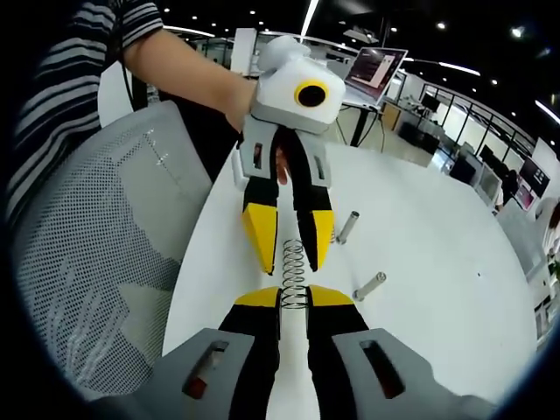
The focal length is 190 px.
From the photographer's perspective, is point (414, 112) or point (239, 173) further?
point (414, 112)

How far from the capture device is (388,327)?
0.171 metres

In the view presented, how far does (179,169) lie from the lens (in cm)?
24.6

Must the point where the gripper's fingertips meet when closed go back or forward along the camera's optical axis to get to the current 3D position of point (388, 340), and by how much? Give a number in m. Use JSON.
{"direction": "back", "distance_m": 0.080}

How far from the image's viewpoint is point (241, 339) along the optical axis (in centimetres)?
5.4

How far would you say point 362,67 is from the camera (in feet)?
1.828

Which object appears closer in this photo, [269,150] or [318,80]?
[318,80]

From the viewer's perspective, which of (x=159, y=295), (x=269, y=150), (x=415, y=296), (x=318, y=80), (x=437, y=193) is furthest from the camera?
(x=437, y=193)

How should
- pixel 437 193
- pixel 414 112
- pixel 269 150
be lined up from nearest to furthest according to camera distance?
pixel 269 150, pixel 437 193, pixel 414 112

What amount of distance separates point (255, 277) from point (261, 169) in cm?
13.2

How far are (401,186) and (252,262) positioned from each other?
0.432 metres

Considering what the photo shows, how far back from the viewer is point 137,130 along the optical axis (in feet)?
0.539

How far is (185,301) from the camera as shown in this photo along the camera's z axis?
0.546ft

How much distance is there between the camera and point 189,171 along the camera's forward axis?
0.268m

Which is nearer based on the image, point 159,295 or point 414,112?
point 159,295

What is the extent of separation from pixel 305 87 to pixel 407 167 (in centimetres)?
59.7

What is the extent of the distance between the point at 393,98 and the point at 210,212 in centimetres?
579.9

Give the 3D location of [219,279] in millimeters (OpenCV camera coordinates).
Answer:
(-80, 84, 196)

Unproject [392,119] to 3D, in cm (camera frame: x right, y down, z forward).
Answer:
(269.9, -228.2, 382.6)

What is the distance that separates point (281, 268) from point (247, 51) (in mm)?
5562

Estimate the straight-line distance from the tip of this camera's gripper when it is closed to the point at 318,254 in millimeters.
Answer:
34

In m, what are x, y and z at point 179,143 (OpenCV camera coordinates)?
(-0.168, -0.102, 0.242)

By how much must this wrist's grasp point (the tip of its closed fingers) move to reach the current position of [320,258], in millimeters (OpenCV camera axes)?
(21, -24, 9)

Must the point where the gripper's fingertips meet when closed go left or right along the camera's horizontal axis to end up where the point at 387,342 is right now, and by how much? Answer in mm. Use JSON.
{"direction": "right", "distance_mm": 31}

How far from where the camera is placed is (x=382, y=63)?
0.442 m

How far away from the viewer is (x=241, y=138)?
147mm

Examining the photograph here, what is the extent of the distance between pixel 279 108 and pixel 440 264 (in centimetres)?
37.5
